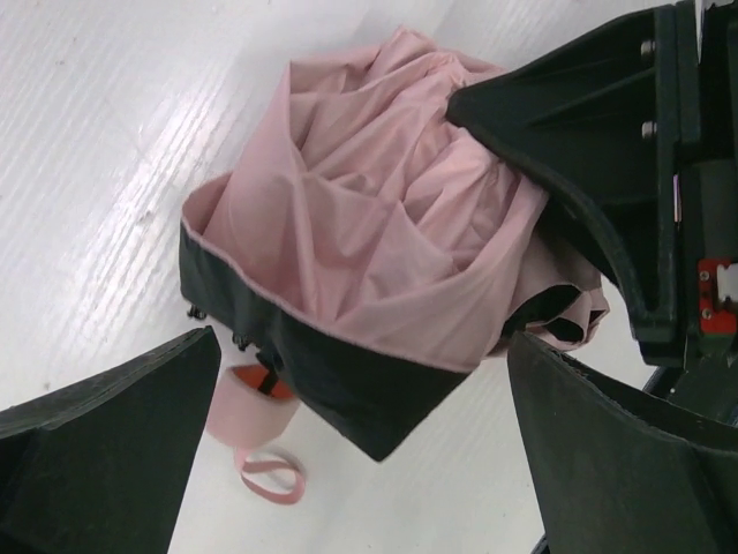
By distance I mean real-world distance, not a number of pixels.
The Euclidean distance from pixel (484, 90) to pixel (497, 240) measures 2.5 in.
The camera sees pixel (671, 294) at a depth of 4.7 in.
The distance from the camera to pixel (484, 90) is 7.3 in.
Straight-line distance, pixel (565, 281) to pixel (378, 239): 2.8 in.
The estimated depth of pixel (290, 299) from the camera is 6.4 in.
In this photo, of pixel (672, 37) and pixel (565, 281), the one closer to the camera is pixel (672, 37).
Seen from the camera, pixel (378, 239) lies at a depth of 6.6 in.
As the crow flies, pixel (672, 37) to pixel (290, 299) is 5.3 in.
